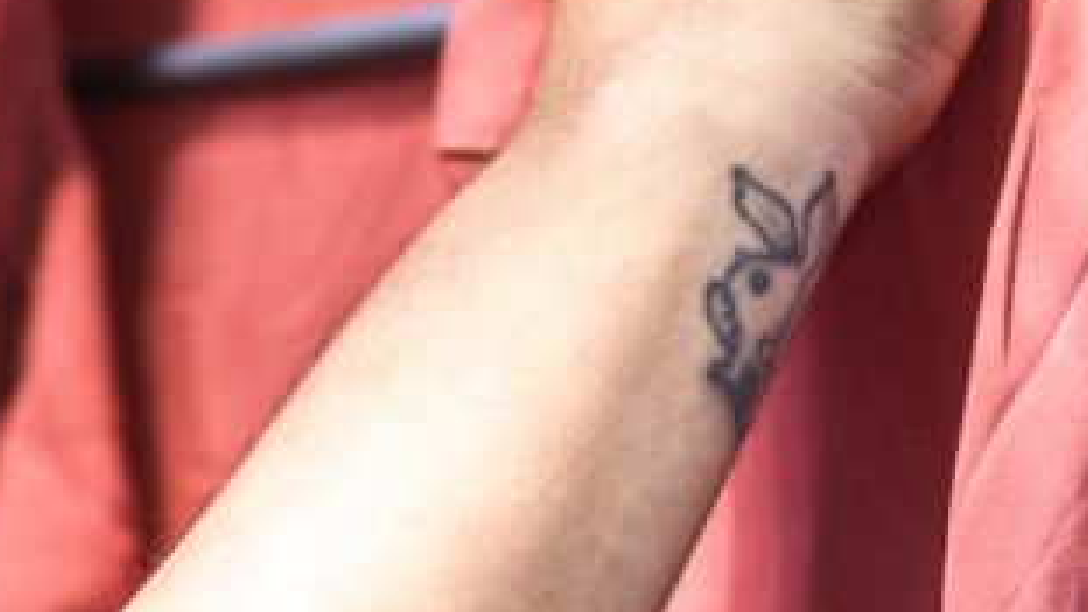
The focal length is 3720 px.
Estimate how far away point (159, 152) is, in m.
0.81
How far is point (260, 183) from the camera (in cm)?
80.0
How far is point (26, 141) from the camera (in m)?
0.78
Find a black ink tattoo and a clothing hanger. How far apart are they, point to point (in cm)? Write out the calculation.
Black ink tattoo: at (760, 285), depth ≈ 58.2 cm
Clothing hanger: at (264, 57), depth ≈ 78.6 cm
Gap in the image plane ≈ 9.8 cm
Depth gap = 78.6 - 58.2 = 20.4 cm
Straight-line distance = √(gap in the image plane² + depth gap²) = √(9.8² + 20.4²) = 22.6 cm
